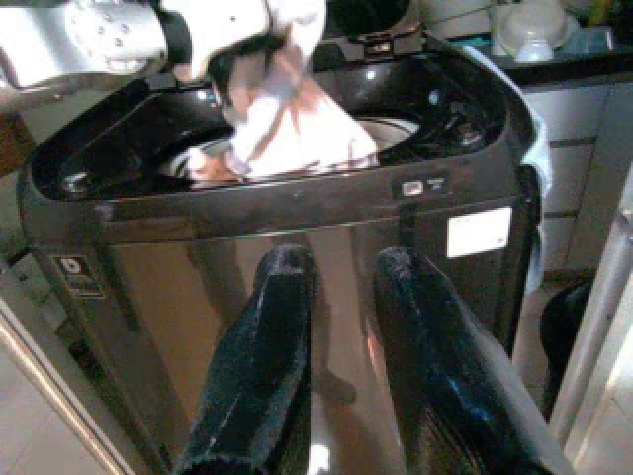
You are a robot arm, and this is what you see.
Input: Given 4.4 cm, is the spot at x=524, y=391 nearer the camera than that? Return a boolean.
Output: False
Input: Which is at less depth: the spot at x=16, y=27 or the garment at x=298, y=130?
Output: spot at x=16, y=27
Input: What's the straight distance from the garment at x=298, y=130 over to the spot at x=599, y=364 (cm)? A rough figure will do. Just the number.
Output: 40
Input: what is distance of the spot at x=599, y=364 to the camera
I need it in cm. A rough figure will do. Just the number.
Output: 40
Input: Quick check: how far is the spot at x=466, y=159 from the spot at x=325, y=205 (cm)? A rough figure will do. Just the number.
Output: 14
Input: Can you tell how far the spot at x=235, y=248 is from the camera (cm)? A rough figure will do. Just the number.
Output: 42
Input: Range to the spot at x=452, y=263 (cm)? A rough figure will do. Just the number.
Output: 42
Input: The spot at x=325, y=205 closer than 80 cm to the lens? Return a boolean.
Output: True
